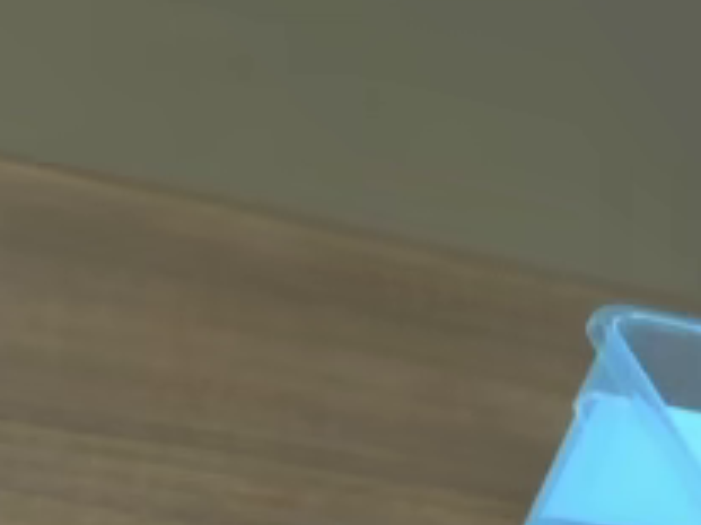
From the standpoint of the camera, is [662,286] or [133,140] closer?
[133,140]

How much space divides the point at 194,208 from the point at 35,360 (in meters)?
0.196

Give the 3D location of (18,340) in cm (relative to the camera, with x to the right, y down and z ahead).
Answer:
(-13.7, 3.2, 43.9)

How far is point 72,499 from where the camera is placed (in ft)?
1.201

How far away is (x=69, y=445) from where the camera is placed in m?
0.390

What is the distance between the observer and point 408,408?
0.496 metres

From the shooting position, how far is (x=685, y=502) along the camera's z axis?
332 mm

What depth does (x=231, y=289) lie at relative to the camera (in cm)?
53.9

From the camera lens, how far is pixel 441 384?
525 millimetres

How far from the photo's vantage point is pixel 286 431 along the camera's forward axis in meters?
0.447

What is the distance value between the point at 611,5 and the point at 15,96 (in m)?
0.311

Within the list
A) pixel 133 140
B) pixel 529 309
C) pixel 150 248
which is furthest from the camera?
pixel 529 309

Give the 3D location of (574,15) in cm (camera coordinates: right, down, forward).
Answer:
(11.0, -12.5, 60.2)

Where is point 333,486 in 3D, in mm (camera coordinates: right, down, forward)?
(-8, 86, 425)

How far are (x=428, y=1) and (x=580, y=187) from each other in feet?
0.472

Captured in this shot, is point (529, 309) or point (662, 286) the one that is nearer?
point (529, 309)

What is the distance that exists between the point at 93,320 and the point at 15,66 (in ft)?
0.556

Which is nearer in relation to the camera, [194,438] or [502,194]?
[194,438]

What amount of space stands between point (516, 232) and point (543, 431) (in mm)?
172

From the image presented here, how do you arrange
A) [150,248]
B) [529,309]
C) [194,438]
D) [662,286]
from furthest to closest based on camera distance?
[662,286] → [529,309] → [150,248] → [194,438]

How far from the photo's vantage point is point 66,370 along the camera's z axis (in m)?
0.431

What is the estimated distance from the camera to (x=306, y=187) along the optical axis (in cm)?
62.5

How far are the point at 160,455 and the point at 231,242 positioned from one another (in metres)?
0.199
